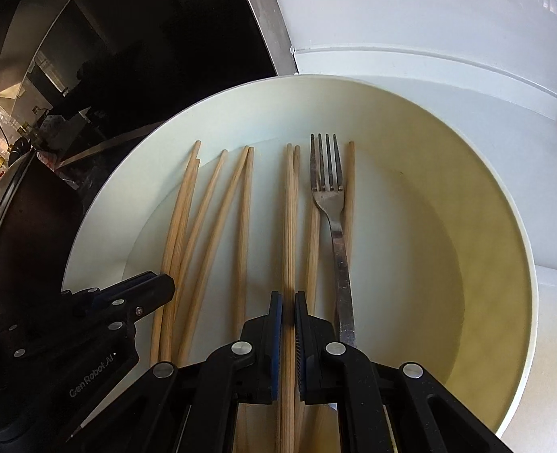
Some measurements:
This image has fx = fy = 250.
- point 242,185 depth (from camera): 7.5 inches
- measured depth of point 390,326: 4.6 inches
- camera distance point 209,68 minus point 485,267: 6.0 inches
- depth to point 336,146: 6.8 inches
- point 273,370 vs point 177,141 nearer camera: point 273,370
